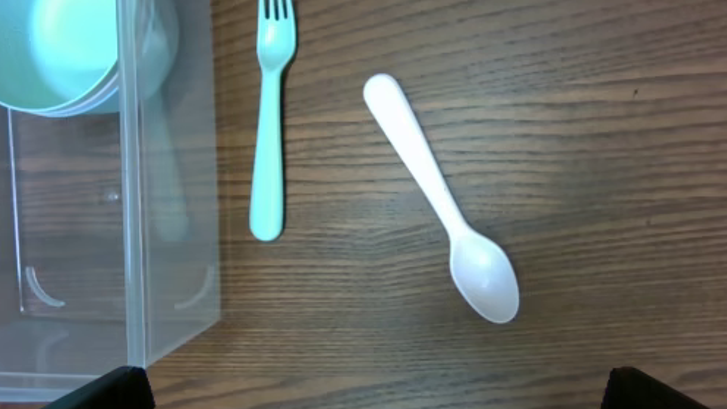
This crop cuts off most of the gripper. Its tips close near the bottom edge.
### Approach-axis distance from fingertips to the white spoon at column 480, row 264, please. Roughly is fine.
6 inches

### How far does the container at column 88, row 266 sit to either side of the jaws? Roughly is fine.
8 inches to the left

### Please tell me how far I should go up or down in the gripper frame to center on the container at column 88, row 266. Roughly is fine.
4 inches down

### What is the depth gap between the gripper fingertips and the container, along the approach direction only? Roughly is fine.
8 inches

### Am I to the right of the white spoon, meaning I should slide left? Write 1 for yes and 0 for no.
0

